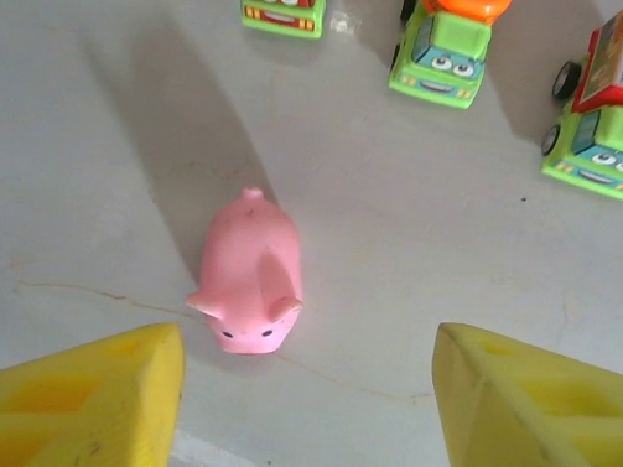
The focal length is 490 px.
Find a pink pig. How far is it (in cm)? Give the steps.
Position in the image: (249, 296)
Edge pixels: (228, 350), (276, 205)
Size in pixels = sqrt((276 - 228)^2 + (350 - 205)^2) = 153 px
Real size ≈ 4.4 cm
Distance = focal length * real size / size in pixels = 490 * 4.4 / 153 = 14.1 cm
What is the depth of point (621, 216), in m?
0.160
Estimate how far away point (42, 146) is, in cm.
17.5
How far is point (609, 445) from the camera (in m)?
0.058
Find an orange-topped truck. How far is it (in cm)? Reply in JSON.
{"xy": [452, 8], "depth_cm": 14.5}
